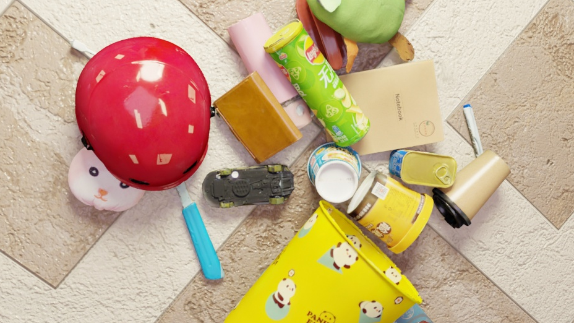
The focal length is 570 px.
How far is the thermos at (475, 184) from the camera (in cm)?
103.6
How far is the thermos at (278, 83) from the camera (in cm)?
95.2
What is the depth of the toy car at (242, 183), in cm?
97.6
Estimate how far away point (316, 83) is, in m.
0.890
